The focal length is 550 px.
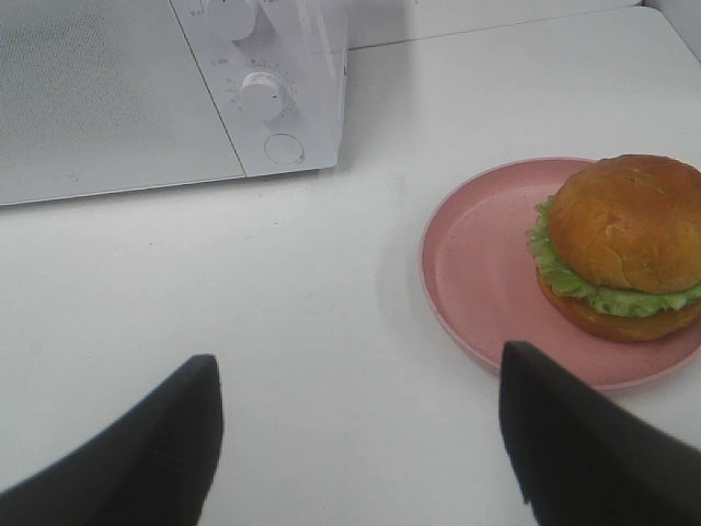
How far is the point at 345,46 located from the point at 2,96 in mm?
346

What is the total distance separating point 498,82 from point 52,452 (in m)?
0.531

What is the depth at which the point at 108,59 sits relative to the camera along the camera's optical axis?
1.441ft

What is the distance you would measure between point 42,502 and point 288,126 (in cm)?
43.8

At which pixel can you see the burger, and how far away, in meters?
(624, 247), 0.322 meters

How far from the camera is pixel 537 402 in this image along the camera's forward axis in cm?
9.9

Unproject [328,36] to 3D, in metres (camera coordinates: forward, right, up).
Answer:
(0.511, -0.022, 0.191)

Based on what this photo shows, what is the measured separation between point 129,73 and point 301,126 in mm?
145

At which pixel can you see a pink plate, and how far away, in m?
(481, 275), 0.430 m

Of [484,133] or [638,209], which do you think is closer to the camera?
[638,209]

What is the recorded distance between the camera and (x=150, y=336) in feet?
1.450

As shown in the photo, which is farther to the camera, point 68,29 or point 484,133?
point 484,133

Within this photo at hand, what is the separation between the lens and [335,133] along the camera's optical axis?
0.515m

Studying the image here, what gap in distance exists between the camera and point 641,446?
76 millimetres

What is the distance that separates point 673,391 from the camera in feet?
1.164

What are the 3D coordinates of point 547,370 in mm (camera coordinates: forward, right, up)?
(102, 36, -24)

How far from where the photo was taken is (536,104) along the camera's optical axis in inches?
22.12

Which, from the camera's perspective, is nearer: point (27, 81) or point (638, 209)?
point (638, 209)

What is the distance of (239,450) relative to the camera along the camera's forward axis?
37.1cm
